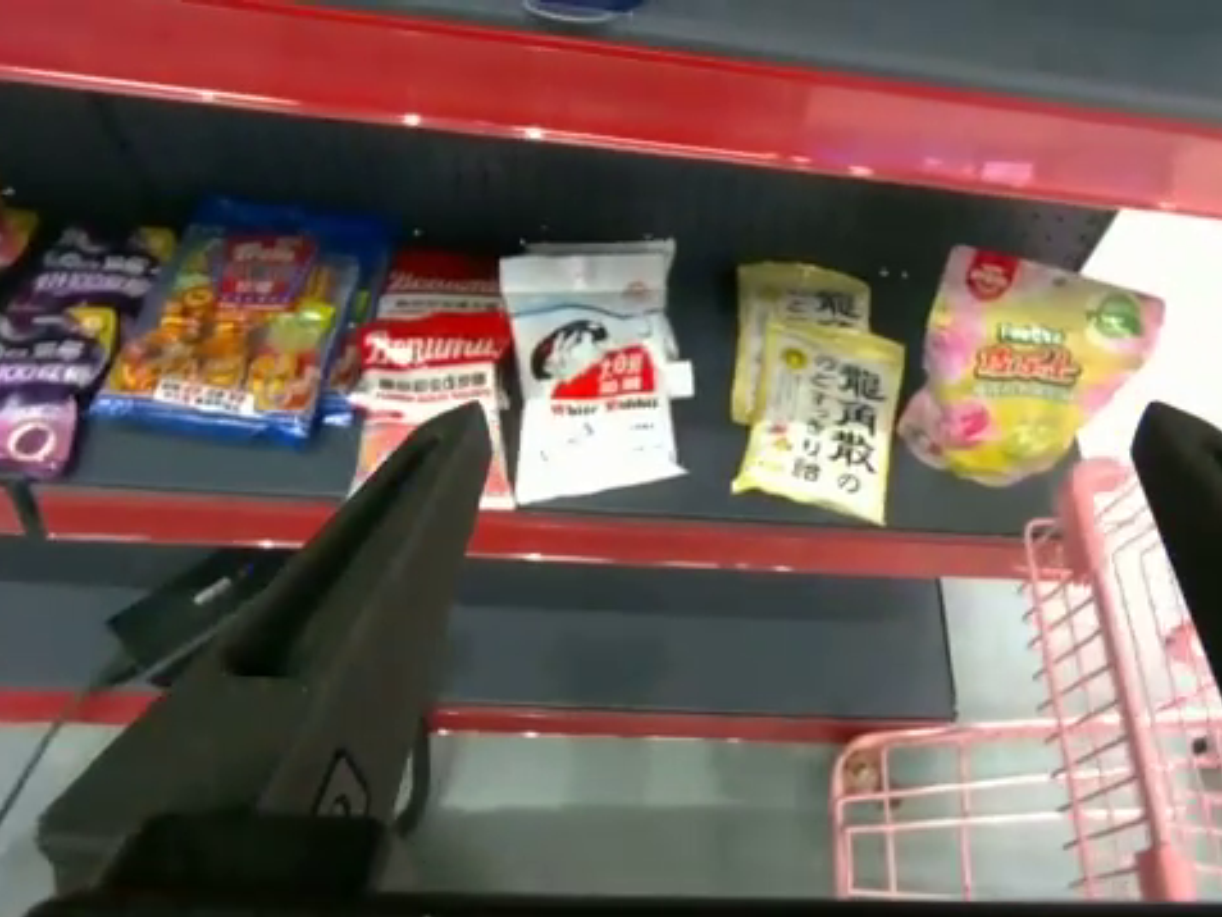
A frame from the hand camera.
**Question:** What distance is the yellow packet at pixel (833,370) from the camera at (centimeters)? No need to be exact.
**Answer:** 78

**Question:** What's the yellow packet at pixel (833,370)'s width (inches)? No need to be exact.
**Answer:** 5

